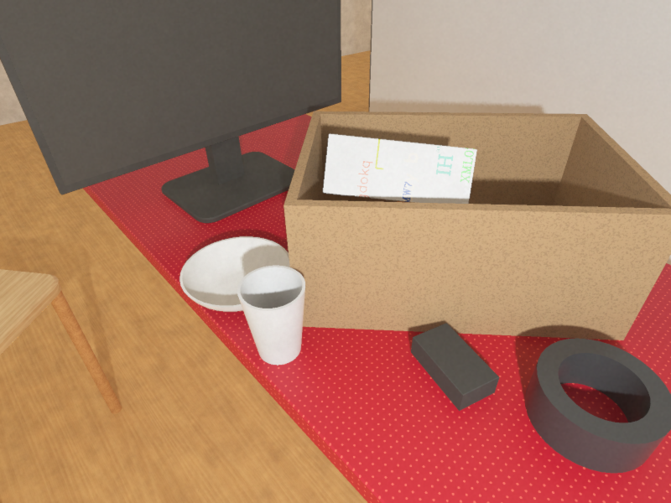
Q1. Is the monitor seen at [170, 87] less than 0.49 m from the camera?
A1. no

Q2. Let me know the depth of the box seen at [454, 365]. I need it in metres. No need to be exact.
A2. about 0.46 m

Q3. From where the camera sits, does the bowl seen at [226, 269] lie nearer than the cup seen at [275, 323]?
A3. no

Q4. Distance from camera to the spot at pixel [558, 6] minus distance to the spot at pixel [277, 259]: what is it in metres? No need to be exact.
A4. about 0.26 m

Q5. Could you work out the distance between the box seen at [454, 365] and the bowl seen at [226, 269] in metres? No need to be exact.
A5. about 0.33 m

Q6. is the camera less than 1.5 m away from the spot at pixel [115, 122]
A6. yes

Q7. Compute the depth of the spot at pixel [257, 287] in camera coordinates. I need it in metres. No need to be exact.
A7. about 0.49 m

